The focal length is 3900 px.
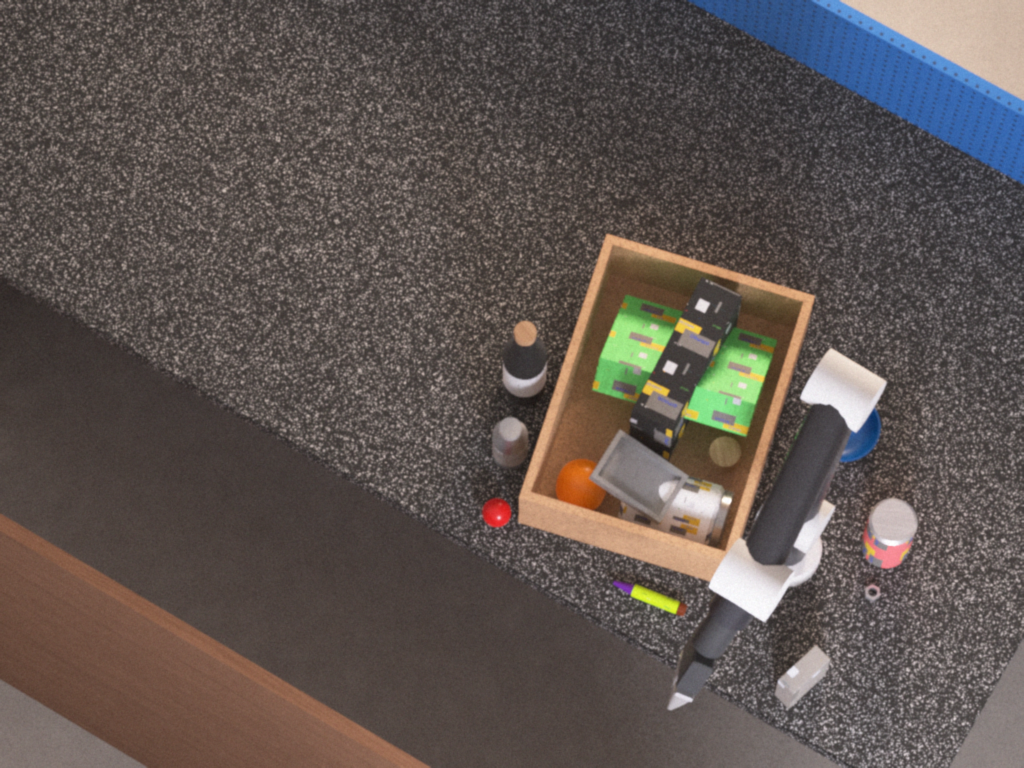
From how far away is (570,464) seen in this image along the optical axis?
5349 millimetres

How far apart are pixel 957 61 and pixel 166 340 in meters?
1.74

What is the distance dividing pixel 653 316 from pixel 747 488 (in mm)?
296

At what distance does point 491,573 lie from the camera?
631.3cm

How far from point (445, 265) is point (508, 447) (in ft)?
1.06

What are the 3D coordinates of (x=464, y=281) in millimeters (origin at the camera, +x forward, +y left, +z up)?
(5501, 67, 145)

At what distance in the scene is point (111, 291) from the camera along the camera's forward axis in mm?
5494

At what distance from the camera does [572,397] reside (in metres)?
5.44

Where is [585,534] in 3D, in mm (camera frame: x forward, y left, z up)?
(5342, -101, -206)

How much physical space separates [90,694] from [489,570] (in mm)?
752

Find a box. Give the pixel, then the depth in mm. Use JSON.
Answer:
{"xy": [802, 676], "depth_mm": 5231}

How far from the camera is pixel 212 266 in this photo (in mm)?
5507

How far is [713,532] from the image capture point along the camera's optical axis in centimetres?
531.0

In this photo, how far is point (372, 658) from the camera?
6268 millimetres

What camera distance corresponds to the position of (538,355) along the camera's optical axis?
17.373ft
